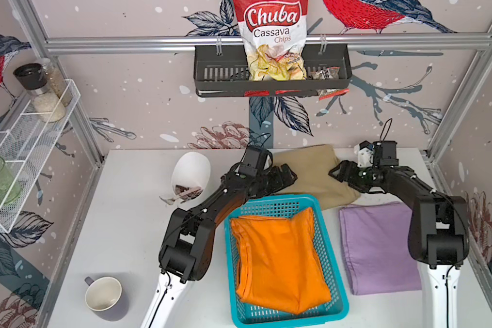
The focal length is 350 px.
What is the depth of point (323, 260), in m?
0.897
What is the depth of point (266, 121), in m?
1.201
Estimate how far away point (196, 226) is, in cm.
72.4
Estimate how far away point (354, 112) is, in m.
1.181
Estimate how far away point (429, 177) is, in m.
1.184
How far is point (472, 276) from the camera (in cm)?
94.6
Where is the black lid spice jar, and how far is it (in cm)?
(48, 108), 84.4 cm
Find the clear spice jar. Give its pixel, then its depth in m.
(57, 82), 0.871 m
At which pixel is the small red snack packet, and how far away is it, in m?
(341, 91), 0.918 m
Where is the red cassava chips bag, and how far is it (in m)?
(274, 44), 0.854 m
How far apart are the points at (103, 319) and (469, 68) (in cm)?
120.0
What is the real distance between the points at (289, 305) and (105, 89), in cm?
83.6
